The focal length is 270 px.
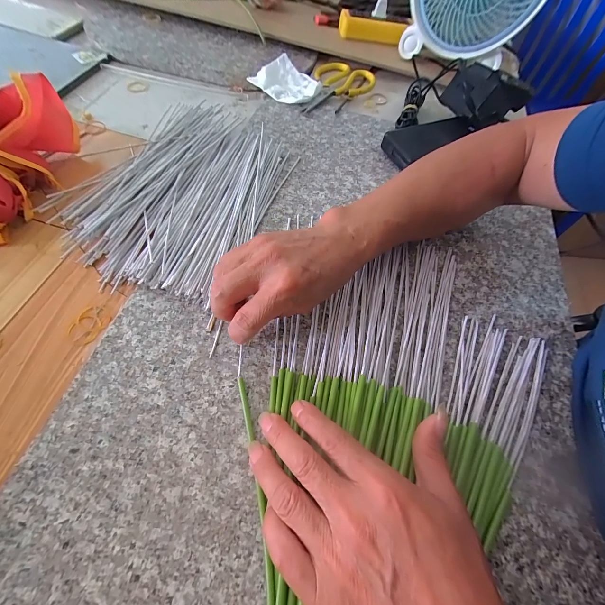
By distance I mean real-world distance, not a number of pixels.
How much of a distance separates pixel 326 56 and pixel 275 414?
63.5 cm

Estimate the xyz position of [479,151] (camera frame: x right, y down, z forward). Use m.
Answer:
(0.171, -0.147, 0.260)

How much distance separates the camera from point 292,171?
0.371 m

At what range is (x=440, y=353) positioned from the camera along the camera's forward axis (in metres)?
0.266

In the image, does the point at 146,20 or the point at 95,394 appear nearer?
the point at 95,394

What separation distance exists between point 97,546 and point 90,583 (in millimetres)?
19

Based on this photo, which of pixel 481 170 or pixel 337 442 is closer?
pixel 337 442

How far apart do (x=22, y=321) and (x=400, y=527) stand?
0.359m

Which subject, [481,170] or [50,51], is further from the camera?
[50,51]

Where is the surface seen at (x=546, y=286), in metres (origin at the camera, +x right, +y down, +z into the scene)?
(0.286, -0.019, 0.315)

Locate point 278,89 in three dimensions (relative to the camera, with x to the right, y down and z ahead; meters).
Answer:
(-0.040, -0.351, 0.444)

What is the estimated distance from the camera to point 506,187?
0.270 meters

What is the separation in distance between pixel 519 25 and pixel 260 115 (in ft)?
1.458

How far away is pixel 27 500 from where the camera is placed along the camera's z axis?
19.1 cm

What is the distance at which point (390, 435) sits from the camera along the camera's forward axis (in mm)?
211

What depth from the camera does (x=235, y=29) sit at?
52.9 centimetres

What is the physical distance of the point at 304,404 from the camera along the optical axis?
0.213 m

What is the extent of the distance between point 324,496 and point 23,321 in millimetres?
316

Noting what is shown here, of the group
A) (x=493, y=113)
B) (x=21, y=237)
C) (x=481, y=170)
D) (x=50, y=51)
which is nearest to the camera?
(x=481, y=170)

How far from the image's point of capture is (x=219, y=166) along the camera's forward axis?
34.5cm

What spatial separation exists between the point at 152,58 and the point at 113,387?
586 mm

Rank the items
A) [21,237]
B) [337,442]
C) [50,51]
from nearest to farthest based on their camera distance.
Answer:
[337,442], [21,237], [50,51]

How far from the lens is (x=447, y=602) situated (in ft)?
0.423
